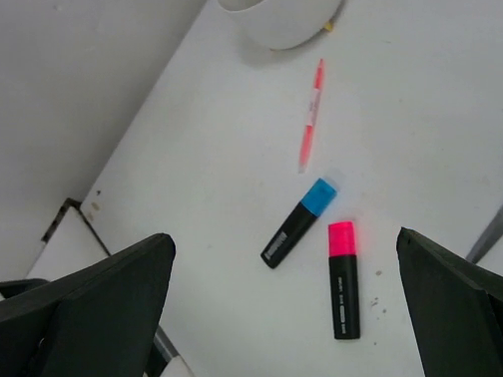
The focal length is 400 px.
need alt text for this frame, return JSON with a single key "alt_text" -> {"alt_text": "Wrist camera view of a white tabletop with two dark markers and a thin pinkish-red stick between dark gripper fingers"}
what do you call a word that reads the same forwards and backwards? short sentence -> It's called a palindrome.
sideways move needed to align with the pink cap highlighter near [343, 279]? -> Right by 1.8 inches.
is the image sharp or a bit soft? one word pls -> Soft
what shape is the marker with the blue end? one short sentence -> It's a straight, elongated bar shape.
